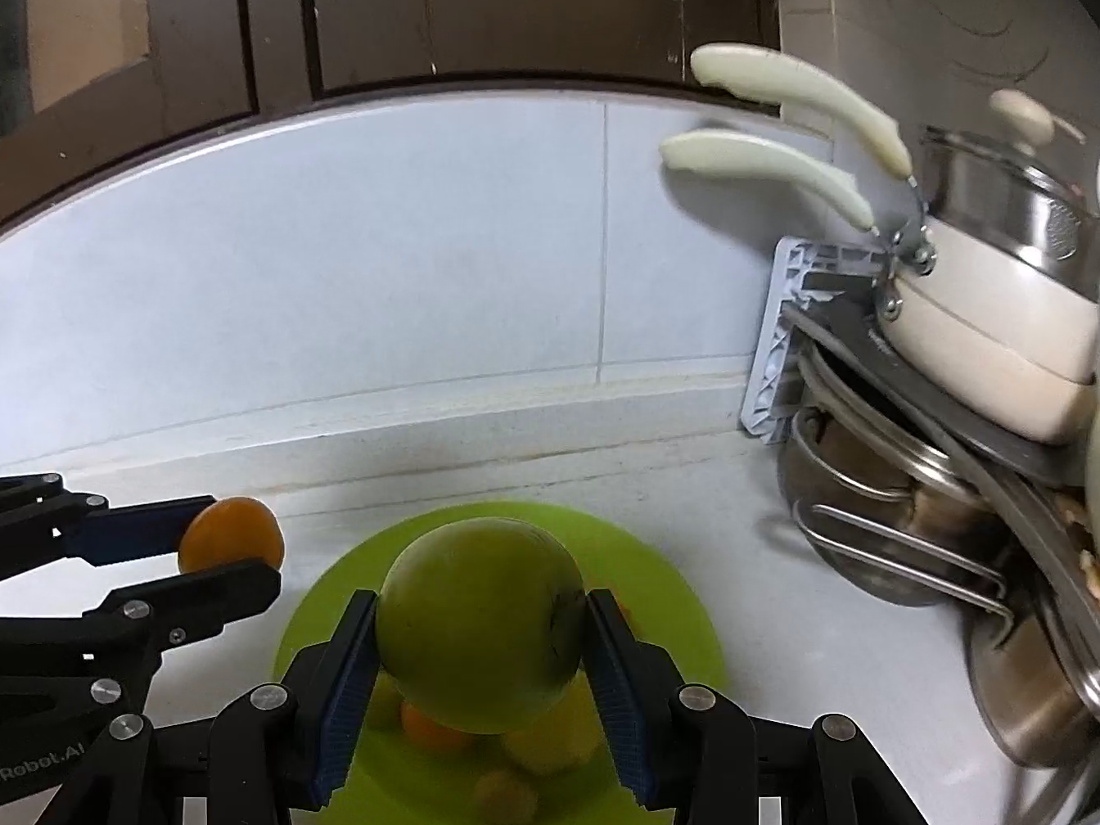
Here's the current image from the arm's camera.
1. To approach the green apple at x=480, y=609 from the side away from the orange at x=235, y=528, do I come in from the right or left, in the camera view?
right
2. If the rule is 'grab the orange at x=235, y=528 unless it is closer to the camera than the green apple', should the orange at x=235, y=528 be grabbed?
yes
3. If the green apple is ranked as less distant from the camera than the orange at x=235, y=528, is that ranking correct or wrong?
correct
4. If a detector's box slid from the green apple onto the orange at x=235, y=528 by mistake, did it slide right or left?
left
